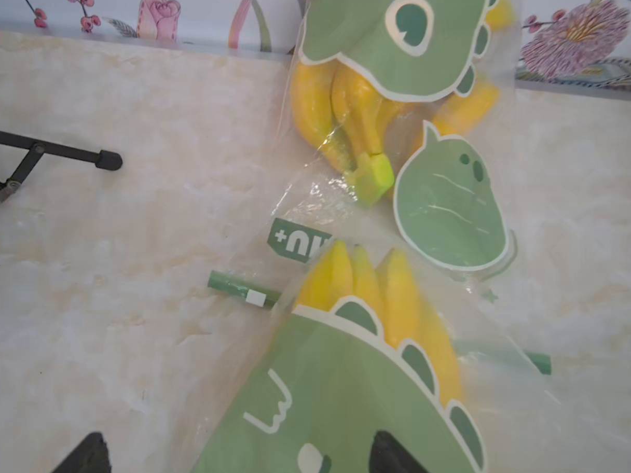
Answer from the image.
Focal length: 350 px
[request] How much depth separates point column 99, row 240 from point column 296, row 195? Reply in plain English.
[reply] My estimate is 2.5 inches.
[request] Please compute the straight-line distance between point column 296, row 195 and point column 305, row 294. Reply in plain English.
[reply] roughly 6.0 inches
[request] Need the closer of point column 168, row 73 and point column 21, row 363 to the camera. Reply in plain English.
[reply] Point column 21, row 363 is nearer.
